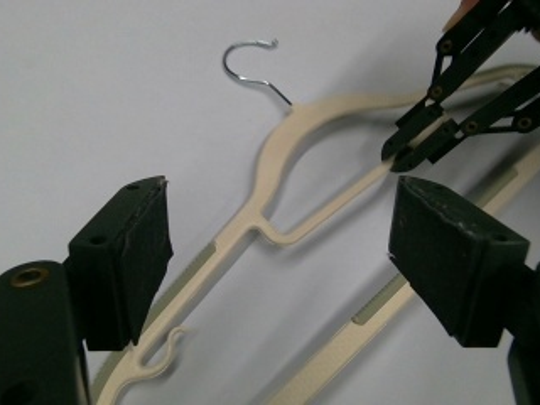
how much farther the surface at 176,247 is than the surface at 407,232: 9.8 cm
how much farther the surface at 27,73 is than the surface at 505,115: 5.0 cm
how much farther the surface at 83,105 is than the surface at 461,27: 4.9 cm
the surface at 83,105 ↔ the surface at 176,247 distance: 11.5 cm
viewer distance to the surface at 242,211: 21.3 cm
